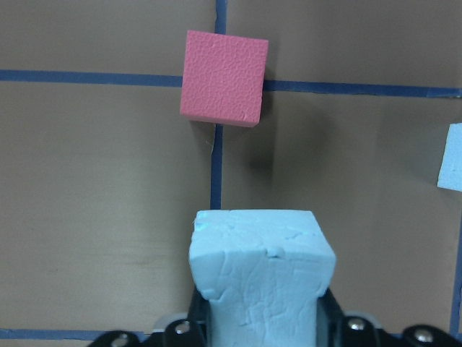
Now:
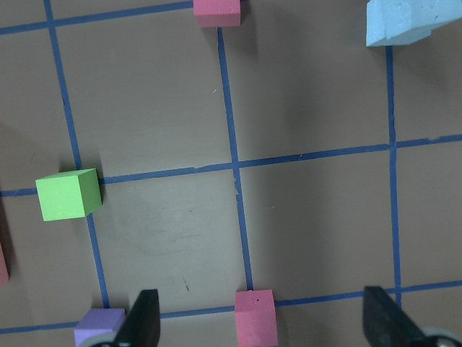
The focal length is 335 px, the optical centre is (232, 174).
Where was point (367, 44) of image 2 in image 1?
[440, 184]
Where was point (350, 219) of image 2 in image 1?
out of view
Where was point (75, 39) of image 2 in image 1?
out of view
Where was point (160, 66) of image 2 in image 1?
[117, 167]
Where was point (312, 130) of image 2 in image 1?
[340, 298]
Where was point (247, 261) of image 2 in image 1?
out of view
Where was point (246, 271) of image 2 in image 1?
out of view
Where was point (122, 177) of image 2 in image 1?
[26, 330]
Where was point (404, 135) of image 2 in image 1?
out of view
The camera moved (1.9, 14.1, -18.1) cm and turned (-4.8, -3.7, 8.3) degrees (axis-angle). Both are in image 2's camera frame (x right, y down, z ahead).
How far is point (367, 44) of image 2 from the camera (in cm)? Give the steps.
Match in image 1: (440, 184)
Lens distortion: small
Corrected for the turn = (440, 184) rotated by (4.8, 3.7, -8.3) degrees = (469, 123)
Parallax in x = 469 - 367 = 102 px
Pixels from centre = 469 - 232 = 237 px
Depth = (focal length · move right - pixels from centre · move ahead) / parallax = (335 · 1.9 - 237 · (-18.1)) / 102 = (636.5 - (-4289.7)) / 102 = 4926.2 / 102 = 48.3 cm
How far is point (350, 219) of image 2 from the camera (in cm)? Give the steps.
Match in image 1: out of view, so can't triangulate
Depth by eye ≈ 52.6 cm
